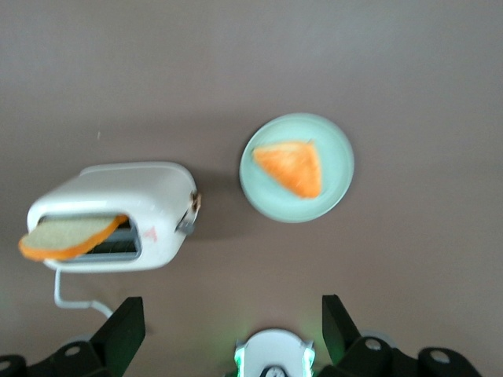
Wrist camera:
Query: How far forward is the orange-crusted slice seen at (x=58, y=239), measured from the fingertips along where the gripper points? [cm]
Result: 23.5
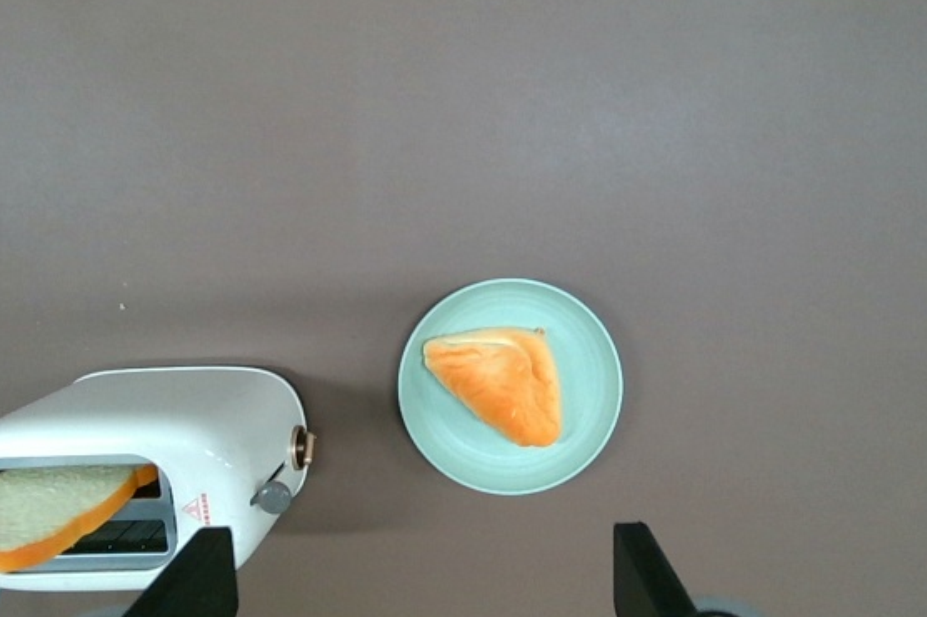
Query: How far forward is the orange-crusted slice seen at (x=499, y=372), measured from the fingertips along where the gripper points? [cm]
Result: 39.1
